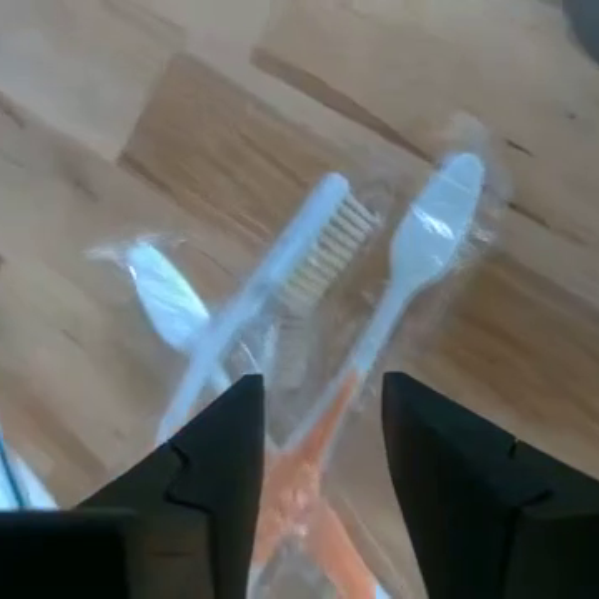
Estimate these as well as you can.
<question>To help a person at the camera spot the orange-handled toothbrush @ (x=413, y=273), should I tell them it's left or right of the orange handle @ (x=300, y=488)?</question>
<answer>Right</answer>
<question>Of the two sideways gaps around the orange-handled toothbrush @ (x=413, y=273), is the gap to the left border the larger one?</question>
<answer>Yes</answer>
<question>Discarding the one that sits lower in the picture, which of the white toothbrush @ (x=270, y=273) or the orange handle @ (x=300, y=488) is kept?</question>
<answer>The white toothbrush</answer>
<question>Ranking the objects by how close they appear to the image's bottom edge, closest first, does the white toothbrush @ (x=270, y=273) rank above the orange handle @ (x=300, y=488)?</question>
<answer>No</answer>
